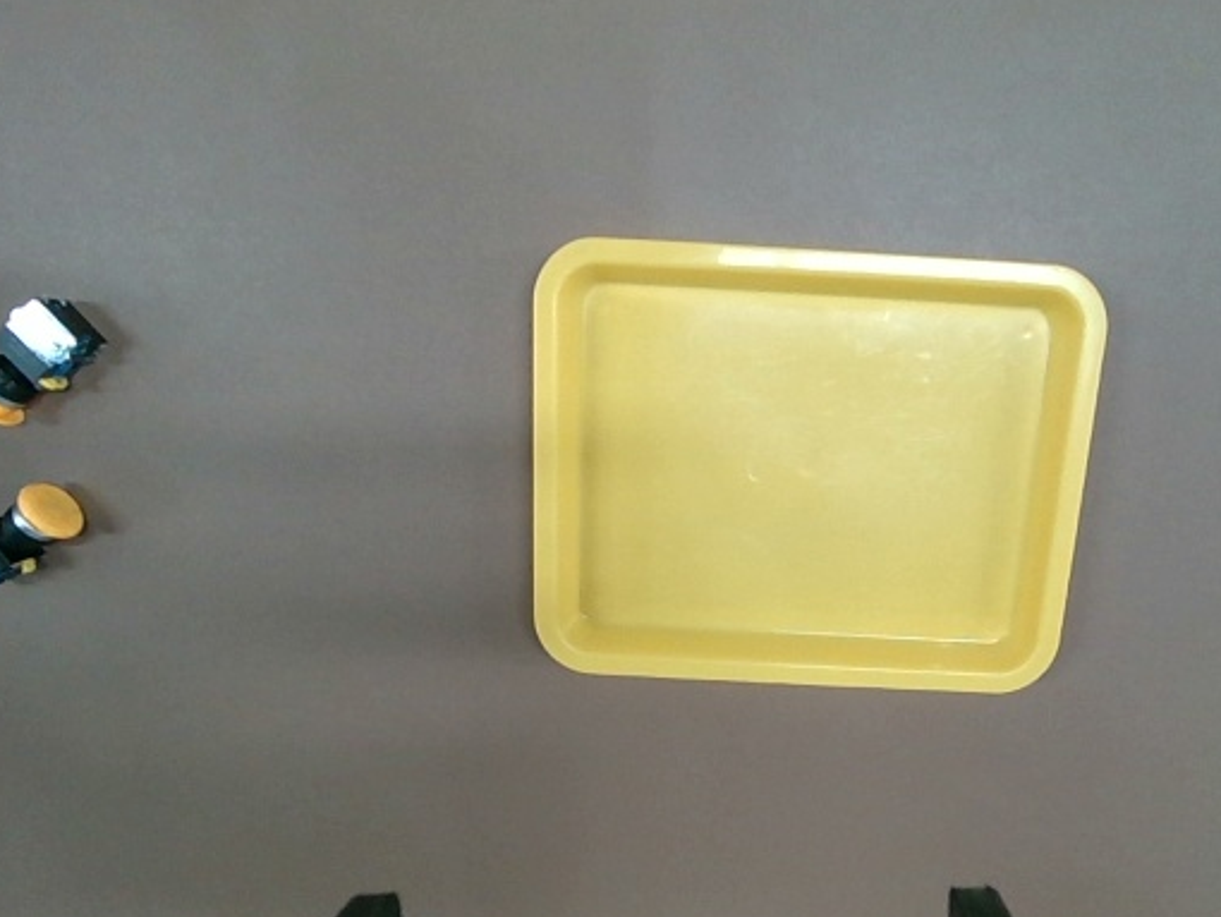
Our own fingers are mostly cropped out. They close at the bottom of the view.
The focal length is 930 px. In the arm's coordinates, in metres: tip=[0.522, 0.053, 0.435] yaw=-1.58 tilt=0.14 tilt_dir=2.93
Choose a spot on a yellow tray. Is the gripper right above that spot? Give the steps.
Yellow tray: at (810, 456)
Spot straight below the gripper: (732, 488)
Gap right in the picture ~ 0.049 m
Gap up in the picture ~ 0.019 m
Picture right, in the arm's axes = (cos(yaw), sin(yaw)) = (cos(-1.58), sin(-1.58)) = (-0.009, -1.000)
Picture up, in the arm's axes = (-sin(yaw), cos(yaw)) = (1.000, -0.009)
Move = gap right * picture right + gap up * picture up = 0.049 * (-0.009, -1.000) + 0.019 * (1.000, -0.009) = (0.019, -0.049) m
Target = tip + move = (0.522, 0.053) + (0.019, -0.049) = (0.541, 0.004) m
Length of the move = sqrt(0.019**2 + (-0.049)**2) = 0.053 m
Lined up (within 0.02 m)? 0.053 >= 0.02, so no
